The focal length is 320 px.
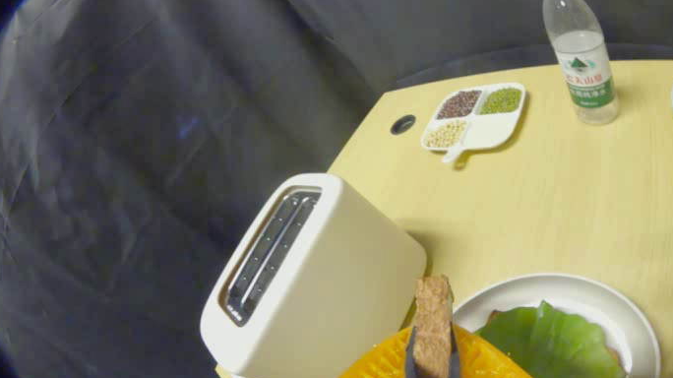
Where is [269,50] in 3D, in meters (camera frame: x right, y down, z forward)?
(-0.197, -0.394, 0.745)

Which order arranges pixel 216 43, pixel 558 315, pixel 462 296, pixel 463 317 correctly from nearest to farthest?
pixel 558 315, pixel 463 317, pixel 462 296, pixel 216 43

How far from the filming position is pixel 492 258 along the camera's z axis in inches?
11.57

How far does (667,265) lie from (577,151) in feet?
0.63

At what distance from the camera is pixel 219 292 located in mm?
274

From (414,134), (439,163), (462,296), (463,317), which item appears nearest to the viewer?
(463,317)

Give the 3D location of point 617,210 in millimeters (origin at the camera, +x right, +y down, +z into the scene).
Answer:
(266, 20, 223)

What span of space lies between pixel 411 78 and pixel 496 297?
2.175ft

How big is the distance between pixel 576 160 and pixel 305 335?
0.35 m

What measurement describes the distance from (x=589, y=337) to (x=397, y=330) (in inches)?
7.42

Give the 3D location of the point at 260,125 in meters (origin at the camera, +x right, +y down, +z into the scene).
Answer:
(-0.201, -0.181, 0.793)

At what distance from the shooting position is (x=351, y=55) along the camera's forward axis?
76.8 cm

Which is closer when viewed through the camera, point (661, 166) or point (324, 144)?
point (661, 166)

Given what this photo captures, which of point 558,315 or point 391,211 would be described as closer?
point 558,315

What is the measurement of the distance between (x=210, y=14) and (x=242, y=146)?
415 millimetres

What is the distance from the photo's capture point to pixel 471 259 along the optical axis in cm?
31.1

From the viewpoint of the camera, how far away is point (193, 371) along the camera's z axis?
28.14 inches

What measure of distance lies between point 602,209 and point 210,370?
1000mm

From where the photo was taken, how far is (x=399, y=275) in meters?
0.30

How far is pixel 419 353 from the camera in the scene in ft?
0.34

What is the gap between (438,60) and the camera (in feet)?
2.17

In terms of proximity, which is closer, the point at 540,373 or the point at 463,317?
the point at 540,373

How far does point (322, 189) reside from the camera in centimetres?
27.2
